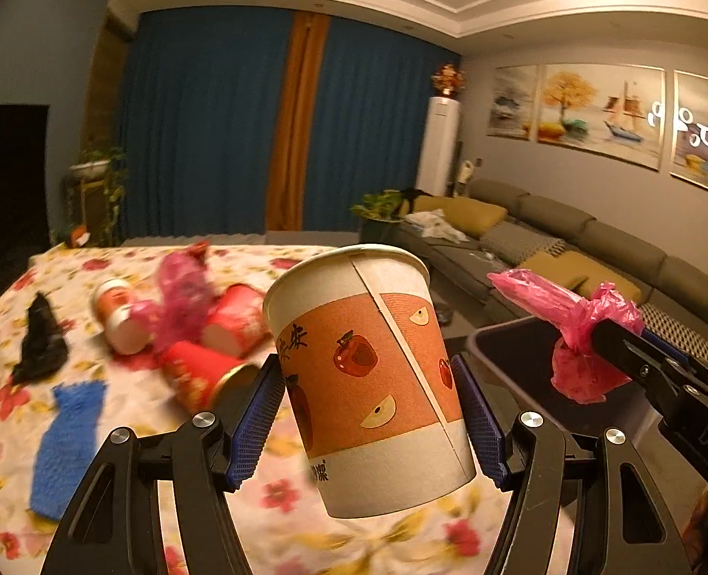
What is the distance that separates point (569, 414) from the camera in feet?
1.198

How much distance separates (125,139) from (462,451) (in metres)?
3.425

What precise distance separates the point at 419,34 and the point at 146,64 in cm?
285.6

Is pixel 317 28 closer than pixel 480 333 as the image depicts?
No

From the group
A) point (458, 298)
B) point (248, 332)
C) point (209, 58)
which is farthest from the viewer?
point (209, 58)

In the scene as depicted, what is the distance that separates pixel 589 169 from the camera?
5.624ft

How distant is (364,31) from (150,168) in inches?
101.72

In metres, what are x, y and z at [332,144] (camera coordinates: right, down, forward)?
(-0.226, -1.455, 2.926)

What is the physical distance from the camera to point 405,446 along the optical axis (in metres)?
0.073

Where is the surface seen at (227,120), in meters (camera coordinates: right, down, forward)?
(-1.233, -1.592, 2.494)

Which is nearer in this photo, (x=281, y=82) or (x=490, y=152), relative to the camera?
(x=281, y=82)

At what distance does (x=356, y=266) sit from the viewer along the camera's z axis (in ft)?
0.312

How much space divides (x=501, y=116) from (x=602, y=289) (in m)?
3.187

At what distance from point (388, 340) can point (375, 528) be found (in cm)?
18.1

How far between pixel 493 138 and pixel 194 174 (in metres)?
2.996

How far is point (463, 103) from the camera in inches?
116.87

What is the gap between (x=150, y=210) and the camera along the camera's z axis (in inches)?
101.09

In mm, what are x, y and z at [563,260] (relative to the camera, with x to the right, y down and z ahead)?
(1258, -159, 1566)

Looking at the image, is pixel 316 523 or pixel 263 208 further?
pixel 263 208

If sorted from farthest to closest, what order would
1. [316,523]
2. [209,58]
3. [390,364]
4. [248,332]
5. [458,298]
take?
[209,58] → [458,298] → [248,332] → [316,523] → [390,364]

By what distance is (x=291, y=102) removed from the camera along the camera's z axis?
2608mm

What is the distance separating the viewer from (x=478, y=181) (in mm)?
2791

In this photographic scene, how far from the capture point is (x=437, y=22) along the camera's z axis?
7.271 ft
